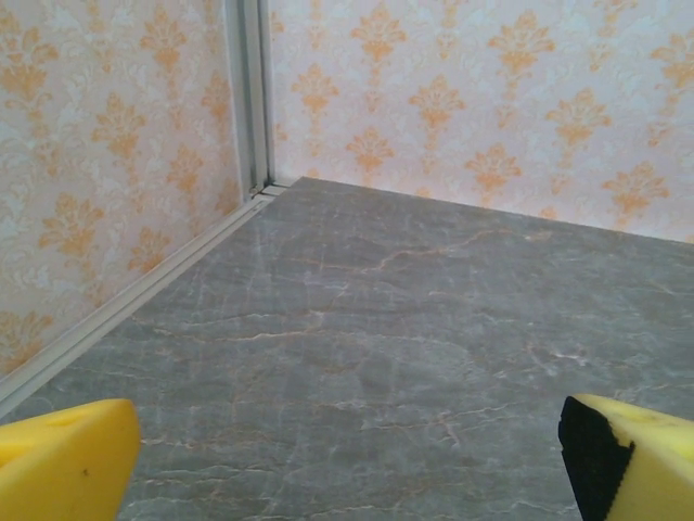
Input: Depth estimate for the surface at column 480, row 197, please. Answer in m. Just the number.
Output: 0.491
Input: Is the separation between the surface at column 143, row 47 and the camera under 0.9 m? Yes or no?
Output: yes
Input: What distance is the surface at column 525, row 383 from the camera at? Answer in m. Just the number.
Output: 0.255
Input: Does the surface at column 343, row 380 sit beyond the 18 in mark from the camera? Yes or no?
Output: no
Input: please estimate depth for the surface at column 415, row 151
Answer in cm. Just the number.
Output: 49.2
